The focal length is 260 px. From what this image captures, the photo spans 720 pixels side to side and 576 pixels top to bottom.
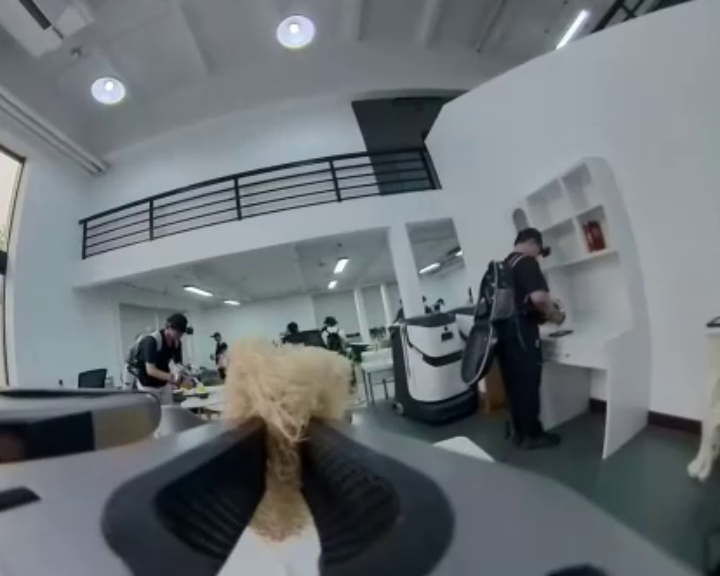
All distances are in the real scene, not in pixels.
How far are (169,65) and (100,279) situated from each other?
3.832 meters

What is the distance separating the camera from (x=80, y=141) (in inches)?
101.65

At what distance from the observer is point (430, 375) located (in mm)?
2514

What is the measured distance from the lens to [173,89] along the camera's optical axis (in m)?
3.239

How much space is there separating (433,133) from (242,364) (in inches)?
175.26

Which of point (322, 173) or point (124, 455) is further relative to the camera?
point (322, 173)

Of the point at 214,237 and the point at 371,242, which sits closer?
the point at 214,237

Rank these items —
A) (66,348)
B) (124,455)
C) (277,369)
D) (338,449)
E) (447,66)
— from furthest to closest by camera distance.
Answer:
1. (447,66)
2. (66,348)
3. (277,369)
4. (338,449)
5. (124,455)

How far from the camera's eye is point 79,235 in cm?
281.5

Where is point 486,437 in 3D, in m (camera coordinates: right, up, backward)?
(1.064, -1.174, -1.961)

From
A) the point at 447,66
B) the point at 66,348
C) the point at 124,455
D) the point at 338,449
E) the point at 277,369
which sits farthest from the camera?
the point at 447,66

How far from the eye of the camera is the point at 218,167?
348.2cm

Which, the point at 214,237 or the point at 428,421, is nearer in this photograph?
the point at 428,421

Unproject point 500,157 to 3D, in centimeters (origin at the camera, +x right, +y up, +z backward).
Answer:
(151.3, 132.5, -257.2)

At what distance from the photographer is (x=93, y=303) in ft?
9.883

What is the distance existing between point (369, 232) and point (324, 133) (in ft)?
6.000

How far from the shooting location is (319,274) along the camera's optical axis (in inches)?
215.41

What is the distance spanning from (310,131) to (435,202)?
7.400ft

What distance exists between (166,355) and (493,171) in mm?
3940

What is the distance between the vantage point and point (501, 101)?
7.535 ft

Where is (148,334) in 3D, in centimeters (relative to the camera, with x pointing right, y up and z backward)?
(-200.4, -47.3, -197.5)

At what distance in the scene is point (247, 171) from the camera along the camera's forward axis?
356.0 cm

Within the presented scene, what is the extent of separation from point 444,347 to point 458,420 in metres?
0.712
